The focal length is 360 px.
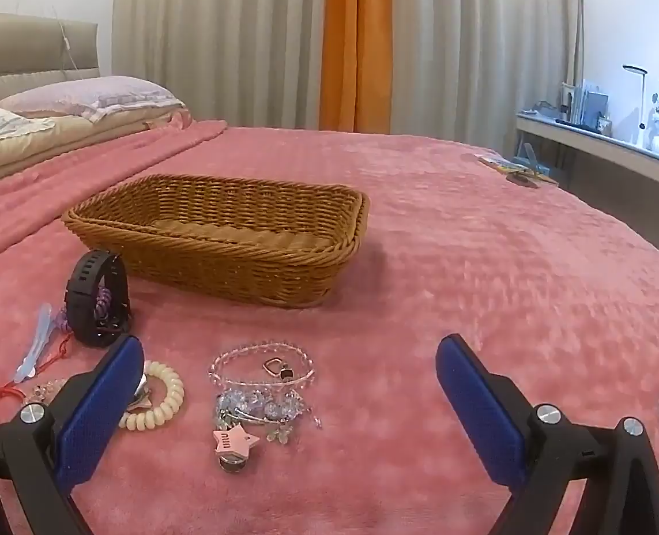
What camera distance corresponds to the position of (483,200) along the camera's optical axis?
2.022 ft

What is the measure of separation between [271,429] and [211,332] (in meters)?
0.10

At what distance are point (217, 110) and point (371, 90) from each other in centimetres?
93.0

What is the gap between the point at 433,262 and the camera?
37.3 cm

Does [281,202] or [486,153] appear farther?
[486,153]

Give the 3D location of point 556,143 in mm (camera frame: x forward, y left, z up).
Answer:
(1928, -1545, 781)

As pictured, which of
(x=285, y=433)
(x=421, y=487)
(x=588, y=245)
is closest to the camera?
(x=421, y=487)

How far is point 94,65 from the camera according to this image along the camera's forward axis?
128.6cm

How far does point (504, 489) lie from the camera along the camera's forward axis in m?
0.14

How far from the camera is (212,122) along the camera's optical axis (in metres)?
1.28

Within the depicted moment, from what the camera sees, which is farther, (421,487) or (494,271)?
(494,271)

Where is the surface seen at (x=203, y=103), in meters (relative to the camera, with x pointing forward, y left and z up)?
(1.882, 0.747, 0.986)

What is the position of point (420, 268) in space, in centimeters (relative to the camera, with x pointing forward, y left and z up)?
(36.0, -9.4, -0.2)

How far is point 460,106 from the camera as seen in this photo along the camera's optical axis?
1909mm

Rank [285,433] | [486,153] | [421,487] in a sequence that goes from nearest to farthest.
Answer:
[421,487], [285,433], [486,153]

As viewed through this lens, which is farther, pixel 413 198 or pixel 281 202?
pixel 413 198

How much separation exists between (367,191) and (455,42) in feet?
5.86

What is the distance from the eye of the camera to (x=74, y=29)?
3.525 ft

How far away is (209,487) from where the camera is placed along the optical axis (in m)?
0.14

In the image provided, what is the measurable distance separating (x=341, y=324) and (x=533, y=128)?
6.864 feet

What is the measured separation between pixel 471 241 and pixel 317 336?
274 mm

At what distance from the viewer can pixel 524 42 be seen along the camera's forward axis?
1.68 meters

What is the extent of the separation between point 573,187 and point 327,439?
7.857 ft
